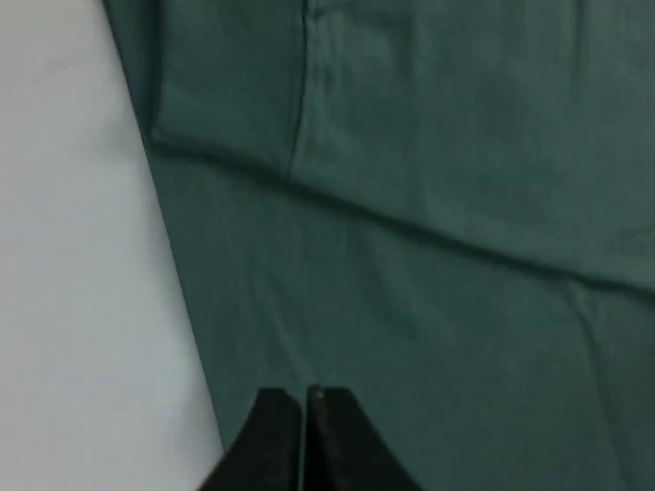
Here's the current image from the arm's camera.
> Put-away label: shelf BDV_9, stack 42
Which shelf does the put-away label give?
The label gives shelf BDV_9.
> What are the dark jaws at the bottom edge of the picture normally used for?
They are normally used for gripping and picking things up.
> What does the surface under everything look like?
It is a plain, smooth, whitish surface.
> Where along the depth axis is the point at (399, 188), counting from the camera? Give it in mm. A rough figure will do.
318 mm.
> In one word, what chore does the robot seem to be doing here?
Folding
